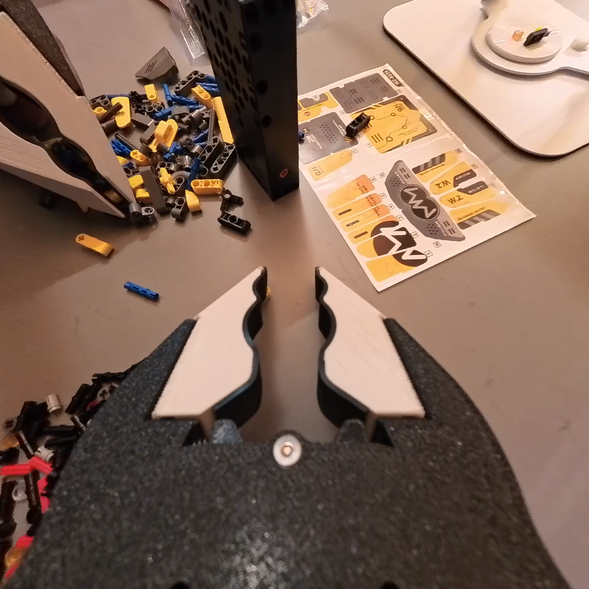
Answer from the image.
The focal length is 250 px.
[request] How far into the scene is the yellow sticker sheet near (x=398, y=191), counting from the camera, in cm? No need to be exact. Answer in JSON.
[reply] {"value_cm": 19}
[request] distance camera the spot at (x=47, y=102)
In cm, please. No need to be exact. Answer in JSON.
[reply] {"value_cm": 14}
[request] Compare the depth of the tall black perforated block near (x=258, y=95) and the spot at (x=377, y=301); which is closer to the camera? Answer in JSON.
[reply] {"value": "tall black perforated block near (x=258, y=95)"}
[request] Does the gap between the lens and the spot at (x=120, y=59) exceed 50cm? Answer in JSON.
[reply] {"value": false}
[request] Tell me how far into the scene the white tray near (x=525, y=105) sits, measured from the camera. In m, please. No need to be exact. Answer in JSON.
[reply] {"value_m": 0.21}
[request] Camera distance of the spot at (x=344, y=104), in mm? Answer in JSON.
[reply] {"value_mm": 219}
